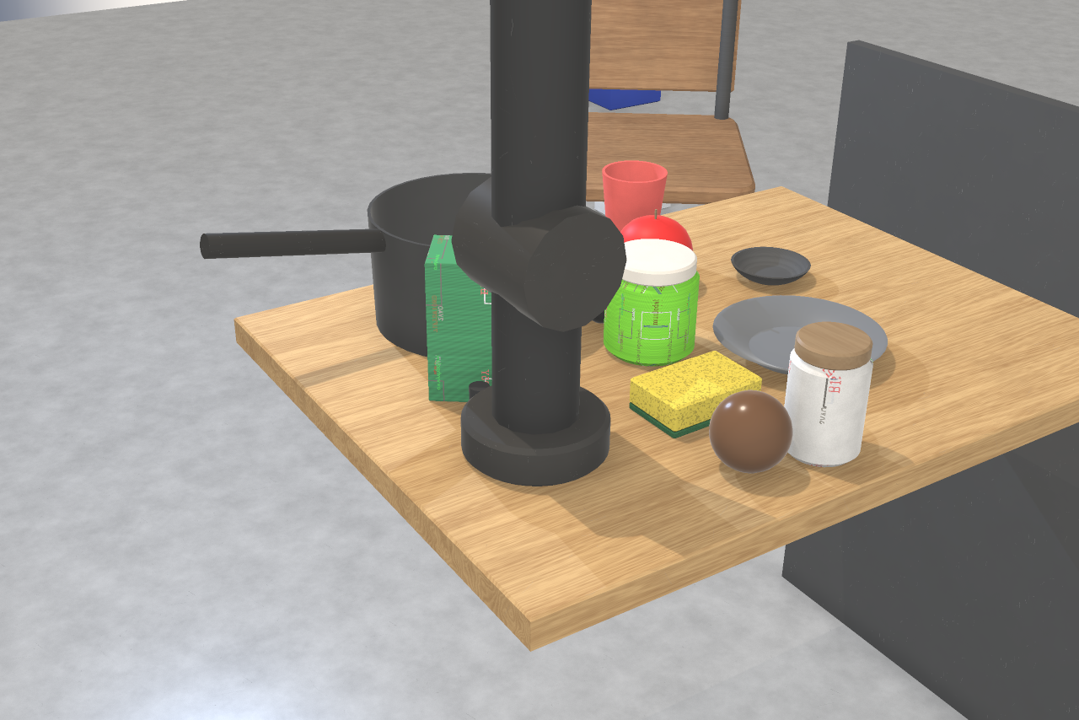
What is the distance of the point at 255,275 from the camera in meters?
2.978

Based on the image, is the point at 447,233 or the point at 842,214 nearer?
the point at 447,233

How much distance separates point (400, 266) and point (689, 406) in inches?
11.80

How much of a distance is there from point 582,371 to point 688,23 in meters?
1.435

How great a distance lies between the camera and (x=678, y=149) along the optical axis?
237.7cm

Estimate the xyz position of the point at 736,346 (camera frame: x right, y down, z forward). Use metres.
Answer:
(0.185, -0.013, 1.230)

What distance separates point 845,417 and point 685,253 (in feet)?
0.812

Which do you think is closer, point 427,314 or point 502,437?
point 502,437

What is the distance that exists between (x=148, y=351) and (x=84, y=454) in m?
0.390

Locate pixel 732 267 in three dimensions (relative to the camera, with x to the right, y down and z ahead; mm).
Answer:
(210, -100, 1421)

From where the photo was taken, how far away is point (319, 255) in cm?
307.9

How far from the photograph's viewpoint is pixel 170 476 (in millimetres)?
2238

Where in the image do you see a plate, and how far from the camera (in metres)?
(778, 324), 1.288 metres

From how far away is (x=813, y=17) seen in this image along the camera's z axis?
525.6 cm

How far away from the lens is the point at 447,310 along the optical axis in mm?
1113

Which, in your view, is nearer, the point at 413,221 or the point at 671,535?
the point at 671,535

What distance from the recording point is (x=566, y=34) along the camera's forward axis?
2.940ft

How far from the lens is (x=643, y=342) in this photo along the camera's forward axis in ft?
3.940
